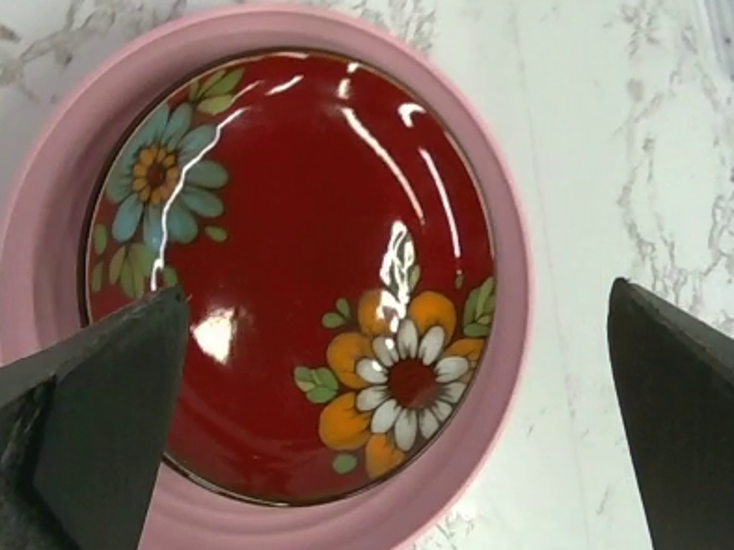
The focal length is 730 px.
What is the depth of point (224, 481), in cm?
22.8
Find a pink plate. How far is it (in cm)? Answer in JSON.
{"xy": [215, 543], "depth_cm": 23.0}
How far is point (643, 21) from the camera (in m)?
0.399
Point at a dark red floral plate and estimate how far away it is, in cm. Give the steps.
Location: (289, 189)
Edge pixels: (185, 84), (405, 461)
Apparent span = sqrt((405 - 185)^2 + (461 - 84)^2) = 436 px
Real span: about 15.3 cm
Distance from the camera = focal length * real span / apparent span = 730 * 15.3 / 436 = 25.6 cm
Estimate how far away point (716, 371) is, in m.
0.096
